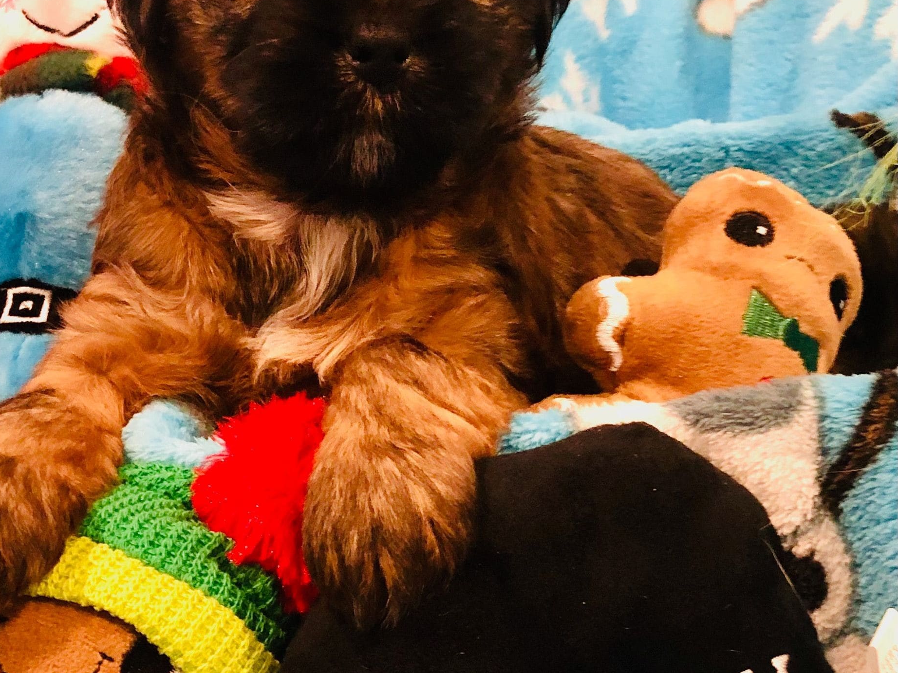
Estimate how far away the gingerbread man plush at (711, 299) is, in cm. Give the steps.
Edge pixels: (566, 307), (860, 305)
True size ≈ 8.6 cm
Apparent size = √((860 − 566)² + (307 − 305)²) = 294 px
Focal length ≈ 1440 px
Distance = focal length × true size / apparent size = 1440 × 8.6 / 294 = 42.1 cm
